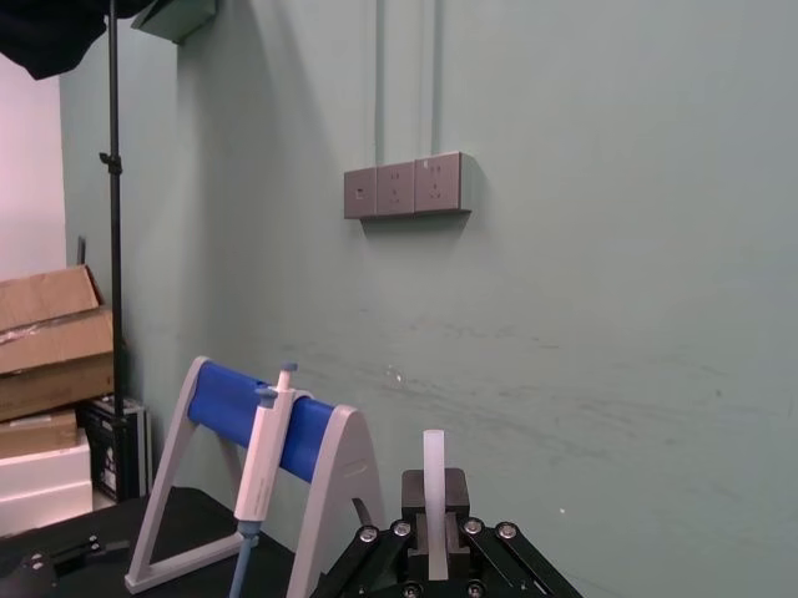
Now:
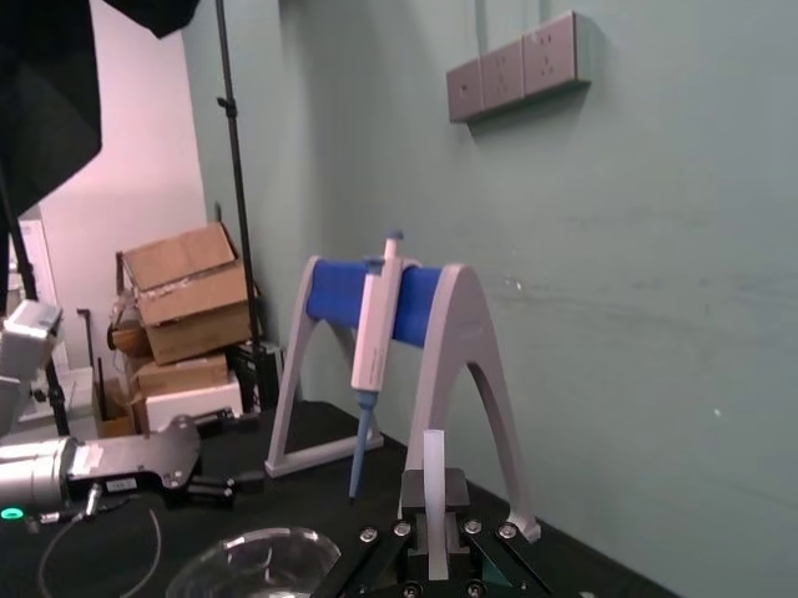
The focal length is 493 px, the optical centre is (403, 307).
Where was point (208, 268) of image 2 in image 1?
[65, 315]
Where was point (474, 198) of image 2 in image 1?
[362, 290]
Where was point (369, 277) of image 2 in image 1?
[261, 409]
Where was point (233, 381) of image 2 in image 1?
[82, 443]
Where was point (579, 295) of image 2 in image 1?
[452, 395]
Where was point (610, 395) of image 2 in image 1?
[475, 489]
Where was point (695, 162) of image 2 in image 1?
[551, 297]
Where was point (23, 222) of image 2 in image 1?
out of view
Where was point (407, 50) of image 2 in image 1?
[307, 139]
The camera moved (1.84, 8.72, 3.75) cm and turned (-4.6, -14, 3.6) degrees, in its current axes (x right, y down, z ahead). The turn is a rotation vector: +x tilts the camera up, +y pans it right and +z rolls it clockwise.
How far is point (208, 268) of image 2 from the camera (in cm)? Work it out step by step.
In image 1: (65, 315)
Lens distortion: small
With the camera's turn undone = (65, 315) rotated by (4.6, 14, -3.6) degrees = (219, 292)
Parallax in y = 292 - 268 = 24 px
Pixels from centre = 292 - 307 = -15 px
Depth = (focal length × move down - pixels from centre × move ahead) / parallax = (493 × 8.72 - (-15) × 3.75) / 24 = (4298.96 - (-56.25)) / 24 = 4355.21 / 24 = 181.5 cm
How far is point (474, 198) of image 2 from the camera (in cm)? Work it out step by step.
In image 1: (362, 290)
Lens distortion: small
With the camera's turn undone = (362, 290) rotated by (4.6, 14, -3.6) degrees = (481, 248)
Parallax in y = 248 - 198 = 50 px
Pixels from centre = 248 - 307 = -59 px
Depth = (focal length × move down - pixels from centre × move ahead) / parallax = (493 × 8.72 - (-59) × 3.75) / 50 = (4298.96 - (-221.25)) / 50 = 4520.21 / 50 = 90.4 cm
